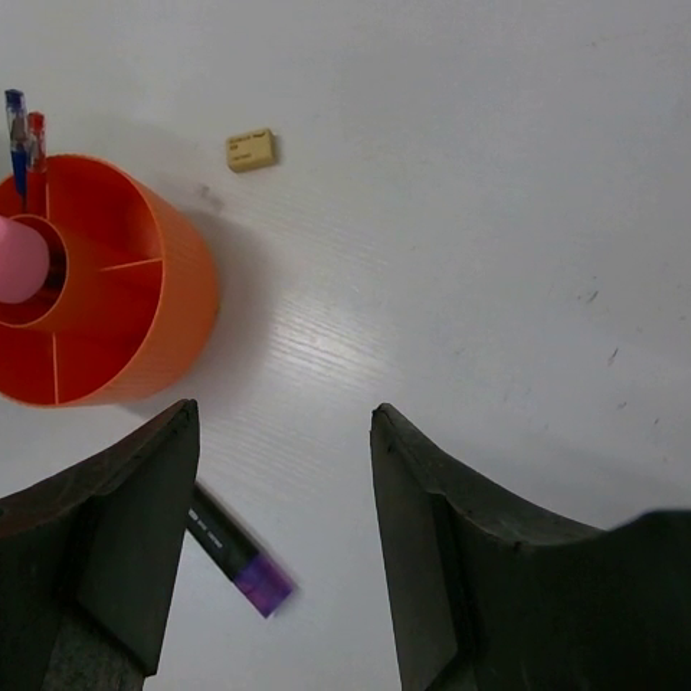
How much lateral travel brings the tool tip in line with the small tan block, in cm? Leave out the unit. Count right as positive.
-3.2
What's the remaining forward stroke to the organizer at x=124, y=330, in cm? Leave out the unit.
15.0
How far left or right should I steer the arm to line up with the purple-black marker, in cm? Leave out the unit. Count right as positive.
-5.0
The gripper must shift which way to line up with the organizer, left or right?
left
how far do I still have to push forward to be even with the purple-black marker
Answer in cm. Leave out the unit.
5.9
